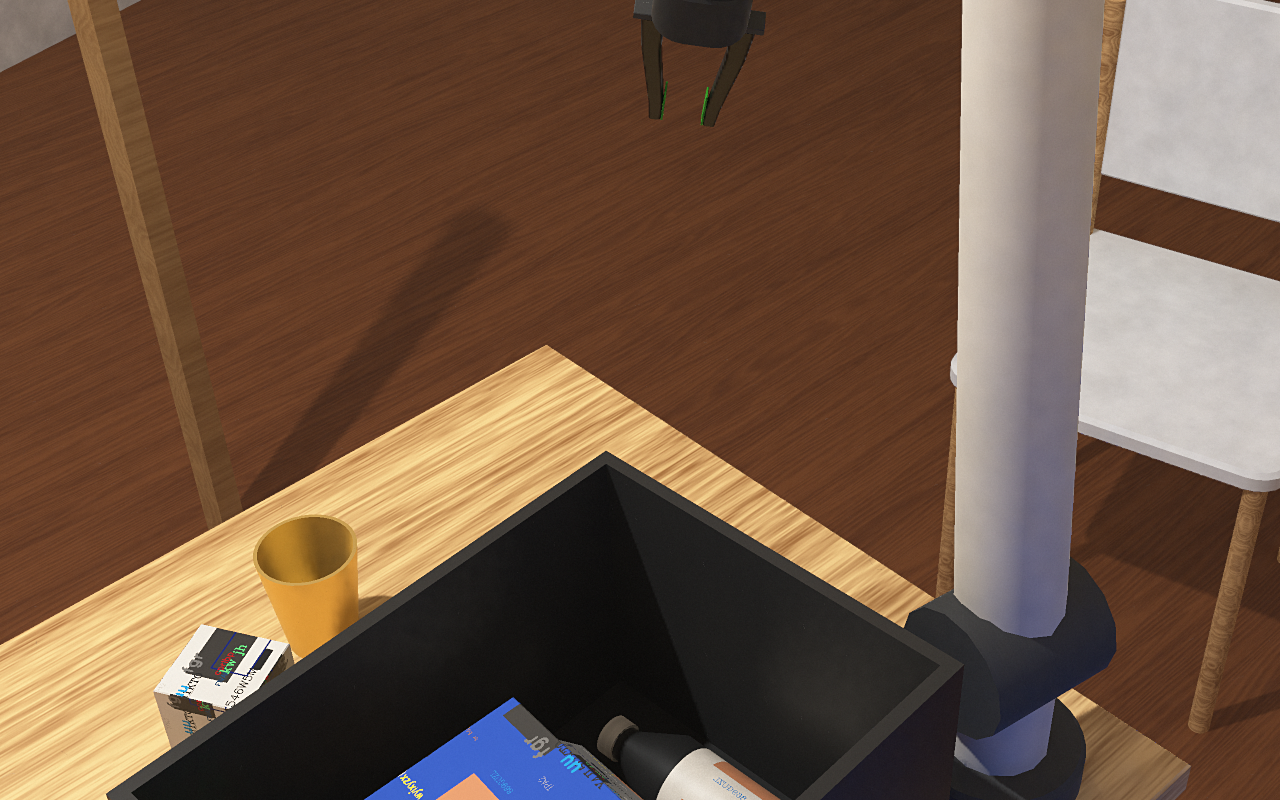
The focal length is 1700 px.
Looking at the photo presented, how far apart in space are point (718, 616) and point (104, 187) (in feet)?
8.97

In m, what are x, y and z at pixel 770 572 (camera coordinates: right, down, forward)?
(0.083, 0.110, 1.089)

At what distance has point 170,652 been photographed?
134.8 cm

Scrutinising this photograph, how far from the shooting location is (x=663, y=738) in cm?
118.1

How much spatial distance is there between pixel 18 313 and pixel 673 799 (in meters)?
2.41

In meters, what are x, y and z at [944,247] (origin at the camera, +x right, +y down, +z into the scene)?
(0.581, -0.291, 3.253)

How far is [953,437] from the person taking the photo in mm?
2262

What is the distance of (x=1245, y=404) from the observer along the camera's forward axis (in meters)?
2.12

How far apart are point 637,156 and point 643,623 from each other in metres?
2.43

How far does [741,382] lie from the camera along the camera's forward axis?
294.8 cm

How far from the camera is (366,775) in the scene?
1.11 meters

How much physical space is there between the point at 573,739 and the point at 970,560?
347 millimetres

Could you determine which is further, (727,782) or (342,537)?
(342,537)

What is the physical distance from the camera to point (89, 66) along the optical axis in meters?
2.17

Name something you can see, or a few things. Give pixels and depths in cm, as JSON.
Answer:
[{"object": "cup", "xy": [307, 561], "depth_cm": 134.6}]

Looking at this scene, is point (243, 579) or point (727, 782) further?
point (243, 579)

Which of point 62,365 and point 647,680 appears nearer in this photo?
point 647,680

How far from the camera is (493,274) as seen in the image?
10.637 ft
